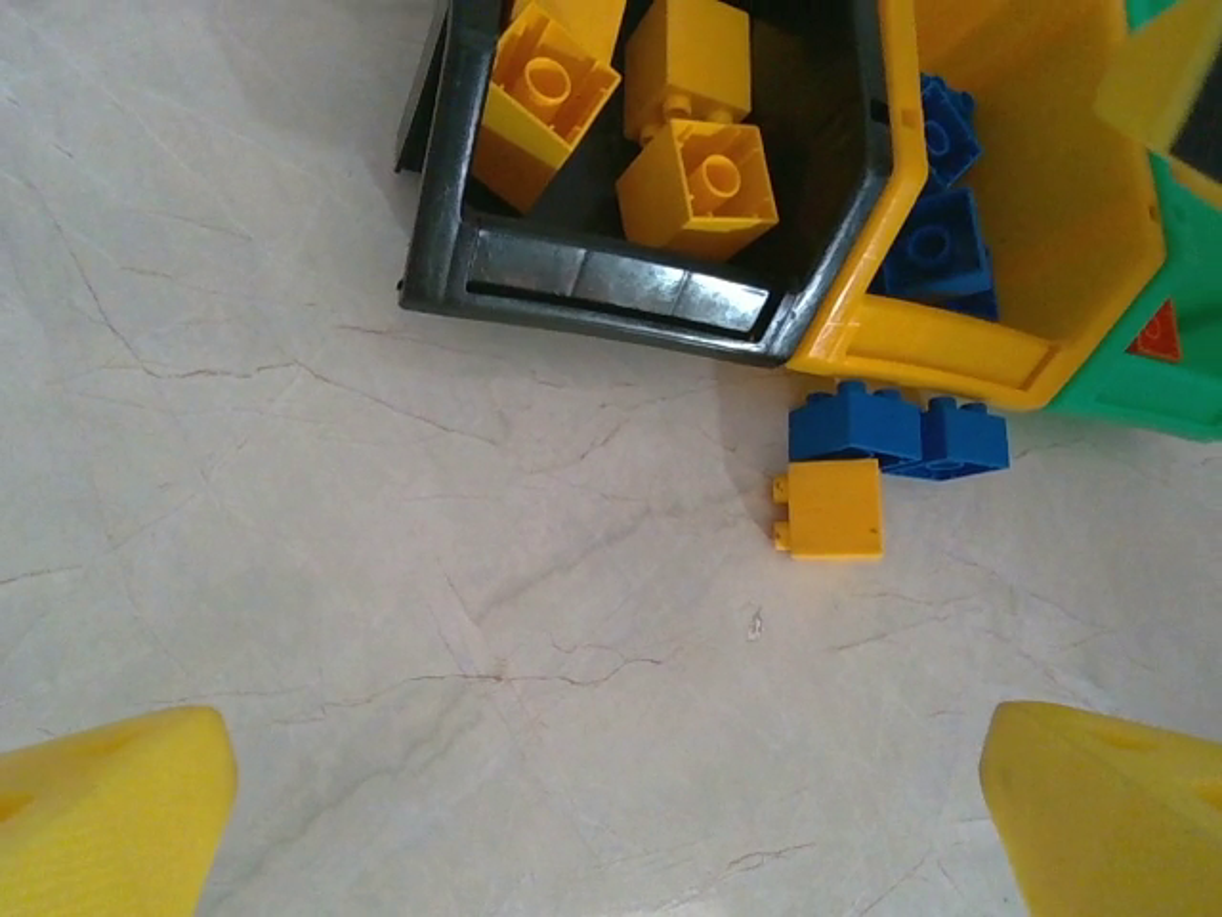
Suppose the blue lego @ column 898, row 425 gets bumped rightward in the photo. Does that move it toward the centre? No
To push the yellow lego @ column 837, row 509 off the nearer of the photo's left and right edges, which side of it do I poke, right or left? Left
